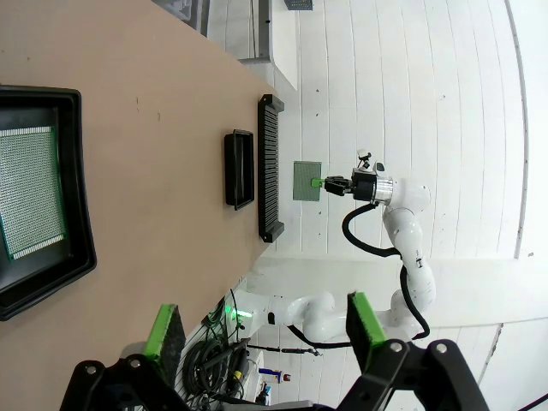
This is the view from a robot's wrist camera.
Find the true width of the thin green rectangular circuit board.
It's about 7.1cm across.

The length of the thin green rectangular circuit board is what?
I'd say 11.5cm.

